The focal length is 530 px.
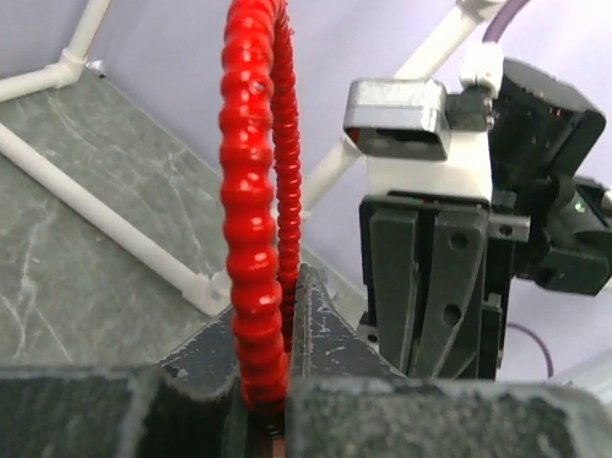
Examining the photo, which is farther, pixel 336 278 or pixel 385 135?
pixel 336 278

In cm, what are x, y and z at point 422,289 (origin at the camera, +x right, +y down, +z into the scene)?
(5.5, 2.8, 24.9)

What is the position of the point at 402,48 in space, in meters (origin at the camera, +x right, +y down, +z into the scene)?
(0.134, -0.250, 0.720)

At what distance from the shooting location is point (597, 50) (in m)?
0.657

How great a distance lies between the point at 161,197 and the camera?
2.335ft

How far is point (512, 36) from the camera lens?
68.1 centimetres

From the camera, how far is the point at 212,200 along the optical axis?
2.539 feet

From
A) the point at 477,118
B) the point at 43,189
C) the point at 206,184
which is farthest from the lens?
the point at 206,184

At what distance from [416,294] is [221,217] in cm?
54.2

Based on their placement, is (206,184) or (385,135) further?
(206,184)

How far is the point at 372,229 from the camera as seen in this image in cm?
24.7

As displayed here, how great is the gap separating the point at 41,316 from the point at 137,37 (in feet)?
1.710

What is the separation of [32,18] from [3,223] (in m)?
0.310

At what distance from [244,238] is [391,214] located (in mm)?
187

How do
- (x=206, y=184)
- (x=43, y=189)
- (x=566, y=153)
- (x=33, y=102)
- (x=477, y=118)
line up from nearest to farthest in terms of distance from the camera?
(x=477, y=118), (x=566, y=153), (x=43, y=189), (x=33, y=102), (x=206, y=184)

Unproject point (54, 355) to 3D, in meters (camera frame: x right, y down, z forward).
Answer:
(-0.224, 0.113, 0.476)

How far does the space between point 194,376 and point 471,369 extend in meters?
0.220

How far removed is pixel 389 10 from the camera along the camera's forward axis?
705 mm

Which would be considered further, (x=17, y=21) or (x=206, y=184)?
(x=206, y=184)

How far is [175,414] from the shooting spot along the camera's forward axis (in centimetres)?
4.1

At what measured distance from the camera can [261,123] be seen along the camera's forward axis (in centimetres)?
6.3

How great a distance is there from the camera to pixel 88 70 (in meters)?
0.820

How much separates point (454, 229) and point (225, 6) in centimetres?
66.6
